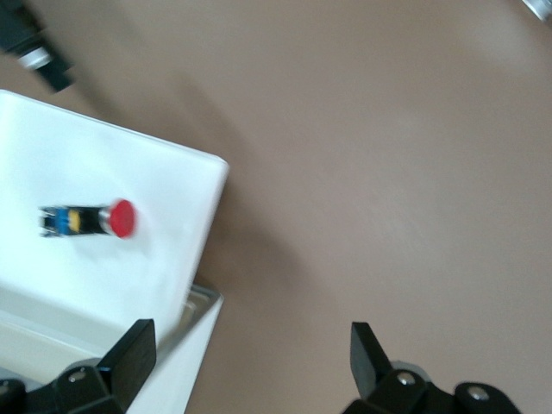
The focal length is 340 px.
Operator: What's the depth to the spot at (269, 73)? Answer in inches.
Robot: 18.2
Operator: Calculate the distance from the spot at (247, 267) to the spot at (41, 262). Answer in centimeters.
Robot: 24.3
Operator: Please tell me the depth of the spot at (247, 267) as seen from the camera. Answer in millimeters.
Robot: 476
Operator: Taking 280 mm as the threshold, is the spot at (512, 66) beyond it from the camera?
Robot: Yes
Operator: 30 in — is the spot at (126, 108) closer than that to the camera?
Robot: Yes
